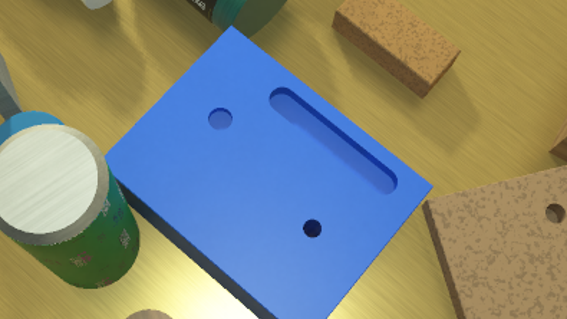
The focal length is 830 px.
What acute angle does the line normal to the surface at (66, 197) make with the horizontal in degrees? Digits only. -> 90
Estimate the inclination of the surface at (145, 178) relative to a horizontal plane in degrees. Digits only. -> 0
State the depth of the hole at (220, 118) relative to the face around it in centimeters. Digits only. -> 0.6
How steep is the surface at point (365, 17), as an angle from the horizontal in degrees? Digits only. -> 0
